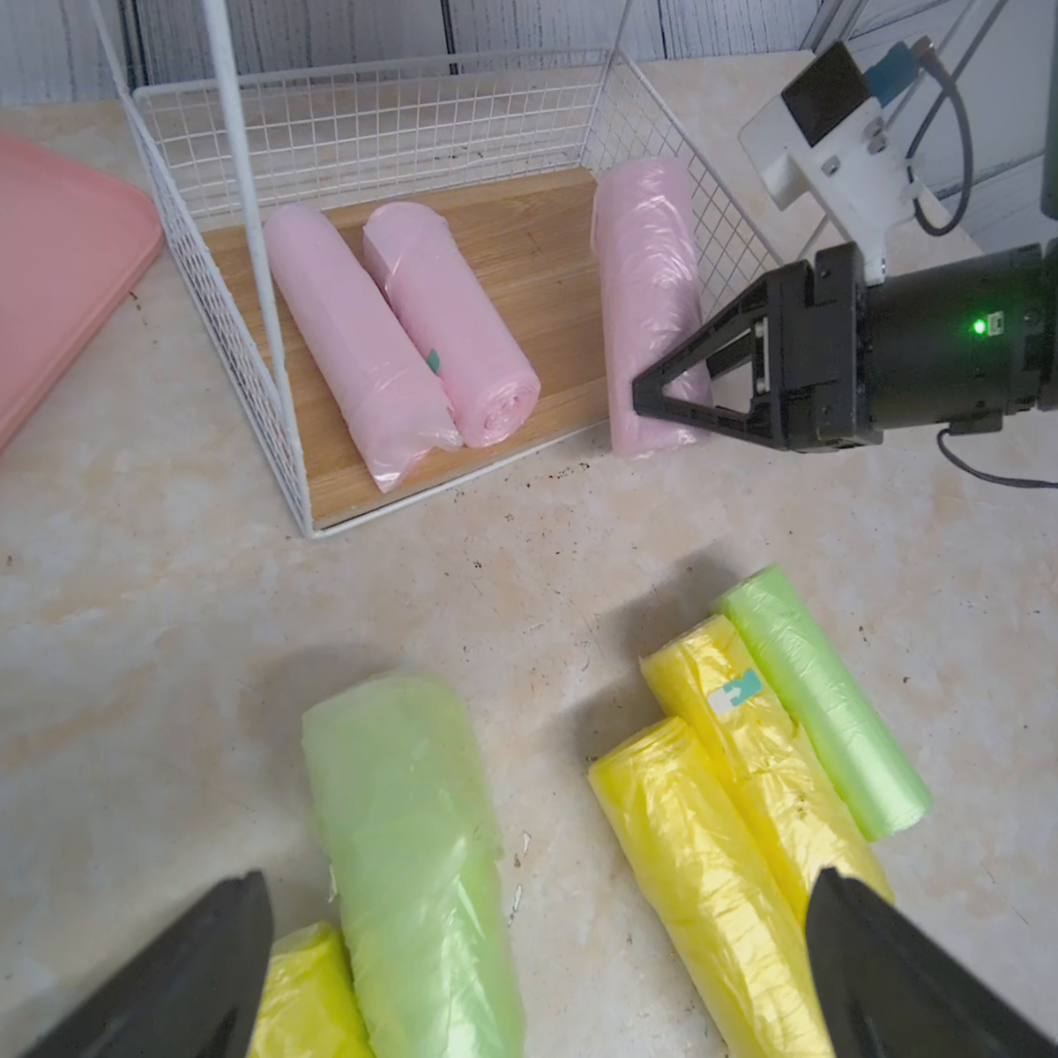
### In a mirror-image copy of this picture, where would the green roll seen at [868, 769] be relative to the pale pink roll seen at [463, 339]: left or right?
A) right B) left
B) left

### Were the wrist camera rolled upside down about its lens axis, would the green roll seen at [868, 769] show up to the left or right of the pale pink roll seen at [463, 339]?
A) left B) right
A) left

